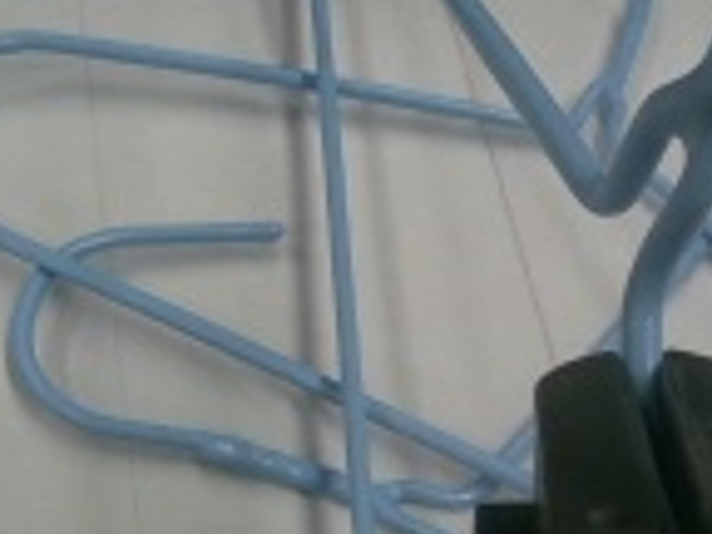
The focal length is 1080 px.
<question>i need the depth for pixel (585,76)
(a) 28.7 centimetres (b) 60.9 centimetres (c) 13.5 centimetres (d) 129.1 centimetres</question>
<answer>a</answer>
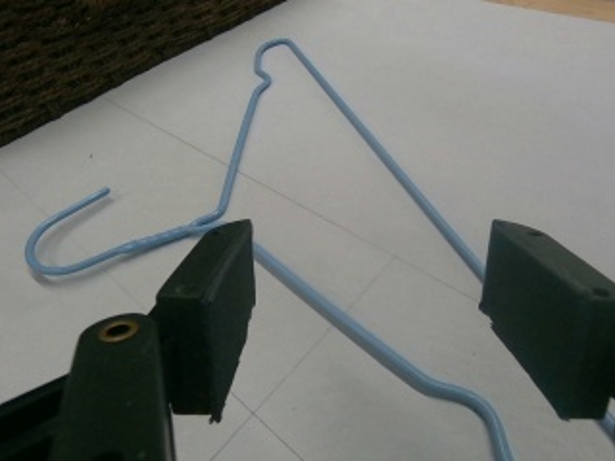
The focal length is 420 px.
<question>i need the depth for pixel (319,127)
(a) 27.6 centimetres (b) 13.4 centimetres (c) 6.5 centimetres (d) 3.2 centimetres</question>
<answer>a</answer>
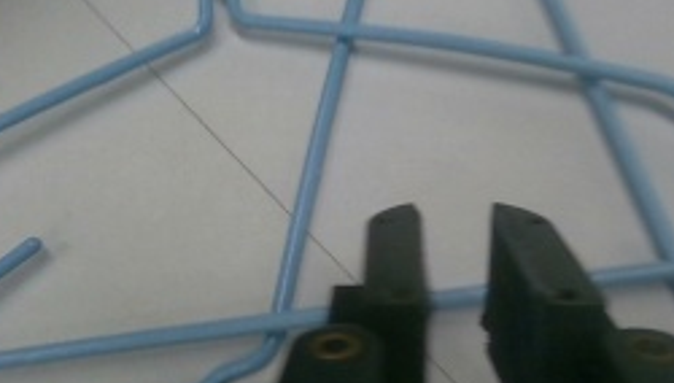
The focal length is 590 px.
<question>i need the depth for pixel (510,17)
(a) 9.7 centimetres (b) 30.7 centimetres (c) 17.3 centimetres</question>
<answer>c</answer>
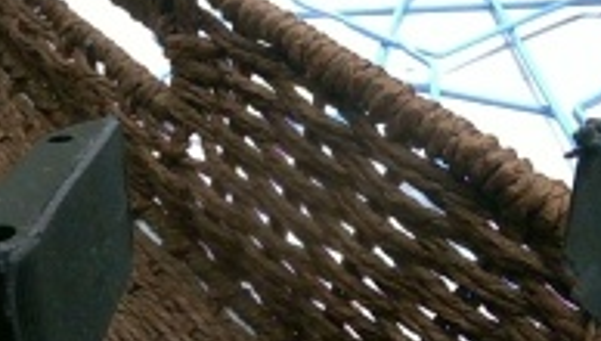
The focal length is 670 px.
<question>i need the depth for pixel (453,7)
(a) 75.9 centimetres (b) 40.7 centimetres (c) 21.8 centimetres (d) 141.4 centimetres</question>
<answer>b</answer>
